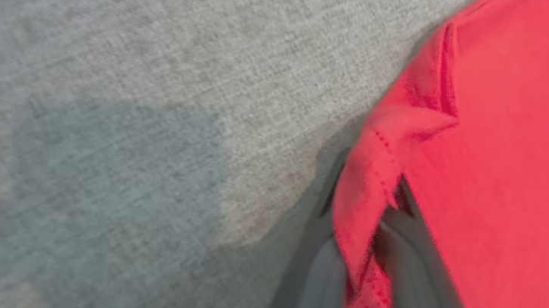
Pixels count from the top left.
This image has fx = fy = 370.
<question>how far apart the surface at (115,295) and the surface at (161,48)
In centimeters, please. Digits only.</question>
<answer>5.3</answer>
<question>Report the depth value at the surface at (8,123). In centimeters, please. Digits only.</question>
<answer>8.1</answer>
<question>How far back from the lens is the surface at (489,193) in centimeters? Digits only.</question>
<answer>10.6</answer>
<question>How far apart are the surface at (426,73) and the surface at (8,123) in real space, point to point in centimeters? Digits only.</question>
<answer>9.6</answer>
<question>The surface at (339,83) from the surface at (489,193), distance in centimeters? Digits only.</question>
<answer>5.9</answer>
<question>Estimate how far from the lens the surface at (115,295) is. In centimeters, please. Digits only.</question>
<answer>8.4</answer>
